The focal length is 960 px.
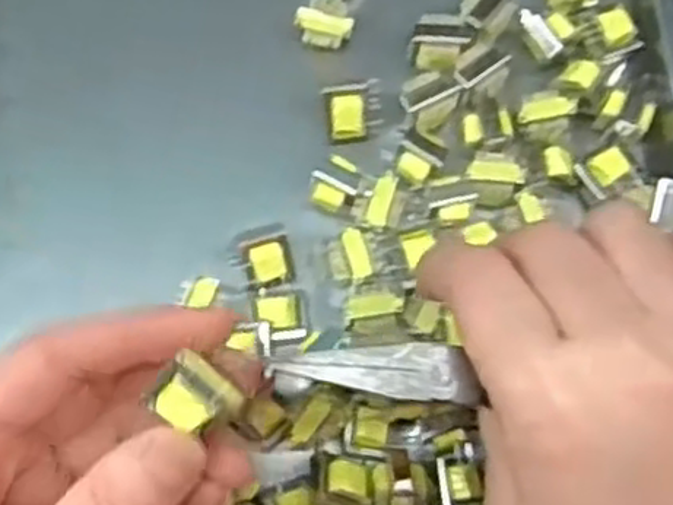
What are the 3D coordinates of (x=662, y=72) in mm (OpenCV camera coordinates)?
(113, -62, 336)

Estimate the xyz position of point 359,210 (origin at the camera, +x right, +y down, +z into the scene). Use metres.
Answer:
(0.008, -0.014, 0.316)

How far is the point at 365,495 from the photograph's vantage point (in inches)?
11.27

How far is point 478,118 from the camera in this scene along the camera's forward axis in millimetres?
324

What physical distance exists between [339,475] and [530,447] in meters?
0.08

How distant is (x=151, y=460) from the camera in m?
0.22

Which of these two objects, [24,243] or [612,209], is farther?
[24,243]

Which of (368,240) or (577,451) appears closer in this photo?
(577,451)

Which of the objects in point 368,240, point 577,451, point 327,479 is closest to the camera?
point 577,451

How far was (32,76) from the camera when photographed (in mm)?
338

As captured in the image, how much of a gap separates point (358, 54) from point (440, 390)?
0.520ft

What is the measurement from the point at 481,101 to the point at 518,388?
0.438ft

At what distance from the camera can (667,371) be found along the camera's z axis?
0.21 m

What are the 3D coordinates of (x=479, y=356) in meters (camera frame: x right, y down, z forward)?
(0.033, 0.024, 0.225)

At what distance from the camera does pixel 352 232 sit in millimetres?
313

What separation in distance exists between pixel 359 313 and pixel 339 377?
0.09m

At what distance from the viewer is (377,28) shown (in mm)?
348

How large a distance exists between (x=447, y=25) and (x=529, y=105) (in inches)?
1.55

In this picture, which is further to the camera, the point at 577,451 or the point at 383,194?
the point at 383,194

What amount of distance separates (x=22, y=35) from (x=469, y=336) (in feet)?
0.68

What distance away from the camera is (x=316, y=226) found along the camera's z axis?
32.4cm

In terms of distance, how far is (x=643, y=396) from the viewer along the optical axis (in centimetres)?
21.1

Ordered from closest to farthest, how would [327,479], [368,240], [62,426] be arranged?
1. [62,426]
2. [327,479]
3. [368,240]
